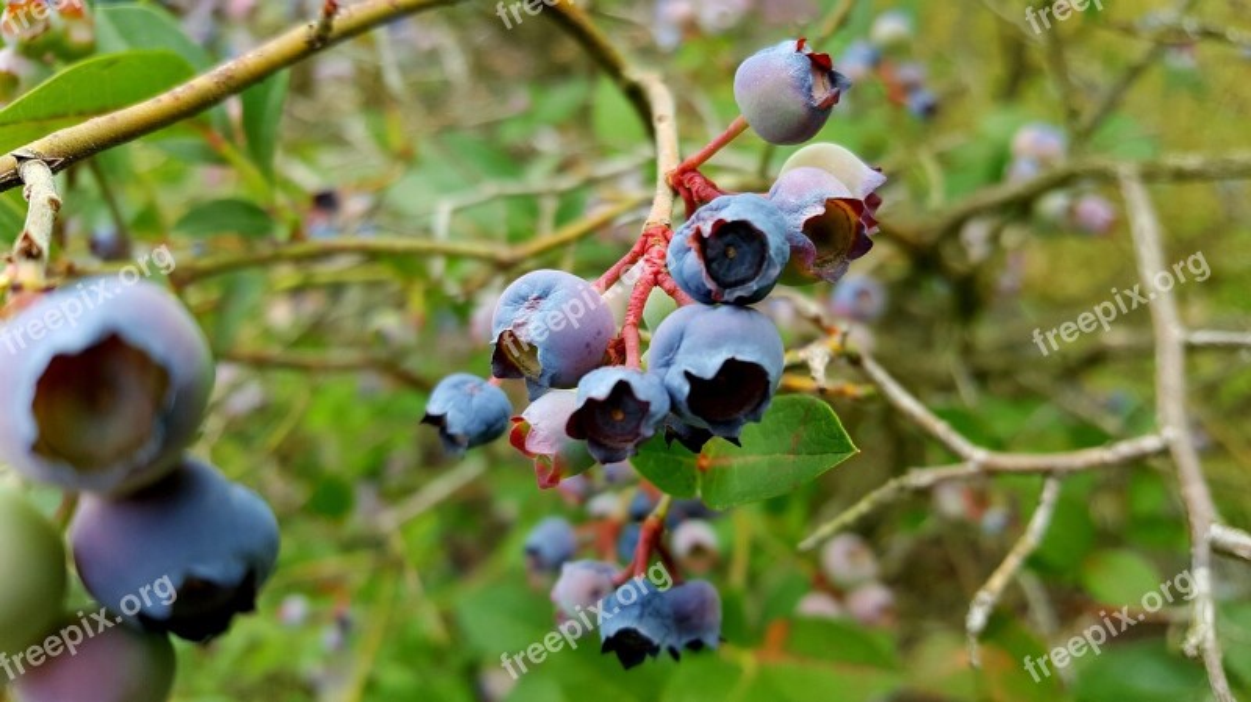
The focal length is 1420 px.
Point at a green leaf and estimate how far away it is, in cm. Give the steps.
Position in the image: (757, 460)
Endpoints: (648, 479), (846, 433)
Size in the image = √((846 − 648)² + (479 − 433)²) = 203 px
Actual size ≈ 2.2 cm
Distance = focal length × actual size / size in the image = 1420 × 2.2 / 203 = 15.4 cm
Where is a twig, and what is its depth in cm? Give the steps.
Position in the image: (1010, 566)
Endpoints: (968, 655), (1059, 479)
Size in the image = √((1059 − 968)² + (655 − 479)²) = 198 px
Actual size ≈ 2.4 cm
Distance = focal length × actual size / size in the image = 1420 × 2.4 / 198 = 17.2 cm
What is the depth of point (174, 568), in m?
0.144
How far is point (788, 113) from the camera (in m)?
0.144
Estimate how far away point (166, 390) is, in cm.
12.8
